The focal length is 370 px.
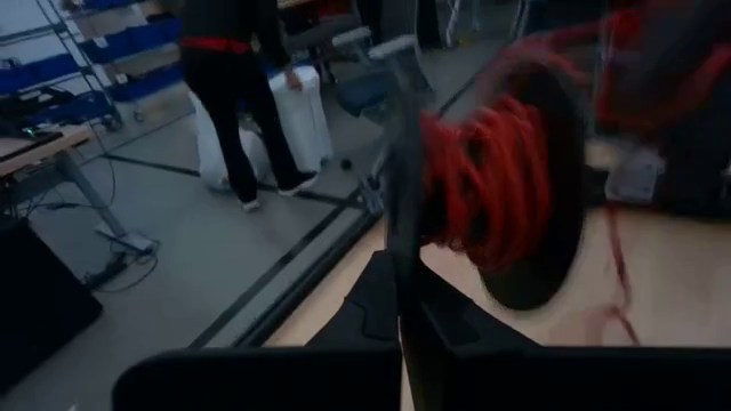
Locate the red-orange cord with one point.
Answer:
[486,188]

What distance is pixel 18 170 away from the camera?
5.954 ft

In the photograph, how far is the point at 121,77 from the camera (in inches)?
196.72

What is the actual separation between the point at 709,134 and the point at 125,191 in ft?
11.937

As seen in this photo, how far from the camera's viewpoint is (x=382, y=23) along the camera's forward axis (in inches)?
83.40

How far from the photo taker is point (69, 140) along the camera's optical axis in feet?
5.988

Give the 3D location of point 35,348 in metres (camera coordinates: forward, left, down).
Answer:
(1.579, 1.432, 0.605)

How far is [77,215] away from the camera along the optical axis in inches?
113.28

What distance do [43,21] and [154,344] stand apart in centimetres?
500.0

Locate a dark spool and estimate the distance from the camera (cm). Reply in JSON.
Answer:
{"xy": [537, 207], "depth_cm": 10.4}

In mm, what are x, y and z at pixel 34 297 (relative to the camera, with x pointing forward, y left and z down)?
(1562, 1423, 380)

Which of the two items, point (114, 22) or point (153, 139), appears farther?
point (114, 22)

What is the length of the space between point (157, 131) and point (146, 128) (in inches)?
11.36

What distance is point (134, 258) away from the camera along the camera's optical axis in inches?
85.88

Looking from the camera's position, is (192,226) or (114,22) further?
(114,22)

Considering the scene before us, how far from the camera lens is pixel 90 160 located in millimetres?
4076

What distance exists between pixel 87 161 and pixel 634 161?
16.372 ft

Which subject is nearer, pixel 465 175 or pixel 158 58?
pixel 465 175

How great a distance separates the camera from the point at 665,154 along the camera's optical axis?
0.433 meters
